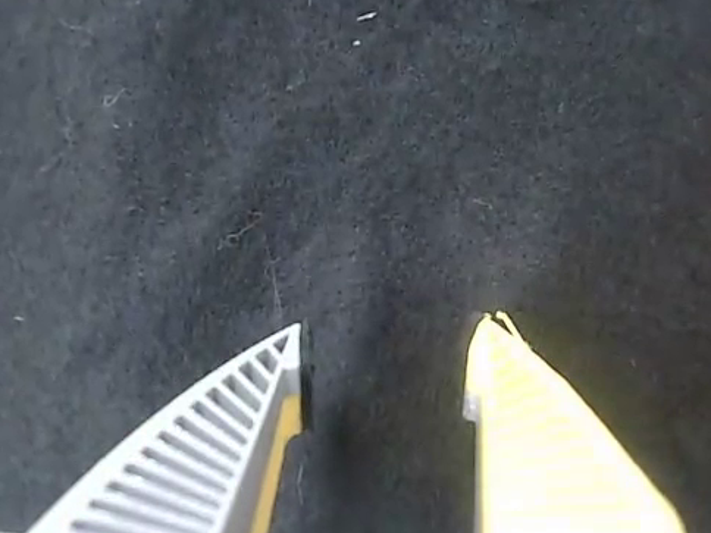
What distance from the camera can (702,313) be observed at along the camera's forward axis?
147mm

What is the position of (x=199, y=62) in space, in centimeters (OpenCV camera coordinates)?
(-3.5, -4.6, 14.8)

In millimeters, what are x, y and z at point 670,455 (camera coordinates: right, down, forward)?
(66, 40, 144)

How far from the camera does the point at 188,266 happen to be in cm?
14.4

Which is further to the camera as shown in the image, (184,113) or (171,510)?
(184,113)

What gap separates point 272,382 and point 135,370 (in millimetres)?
47

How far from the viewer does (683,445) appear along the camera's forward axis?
0.14m

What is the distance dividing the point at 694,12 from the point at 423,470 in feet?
0.39

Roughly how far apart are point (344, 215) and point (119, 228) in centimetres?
4.9

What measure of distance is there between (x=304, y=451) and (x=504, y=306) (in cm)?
5.3

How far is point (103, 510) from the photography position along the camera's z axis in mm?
83

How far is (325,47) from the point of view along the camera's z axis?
15.0cm

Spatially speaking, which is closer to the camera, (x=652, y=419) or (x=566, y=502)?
(x=566, y=502)

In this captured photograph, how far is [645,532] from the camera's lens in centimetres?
8.0

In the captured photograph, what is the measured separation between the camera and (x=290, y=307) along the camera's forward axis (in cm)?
14.4

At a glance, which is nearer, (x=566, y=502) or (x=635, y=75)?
(x=566, y=502)

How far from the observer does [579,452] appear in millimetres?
94

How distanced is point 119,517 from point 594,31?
13.6 centimetres

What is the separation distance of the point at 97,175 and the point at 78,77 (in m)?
0.02

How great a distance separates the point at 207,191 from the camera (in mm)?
146

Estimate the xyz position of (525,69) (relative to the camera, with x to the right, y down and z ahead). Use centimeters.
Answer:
(3.8, -4.4, 15.0)
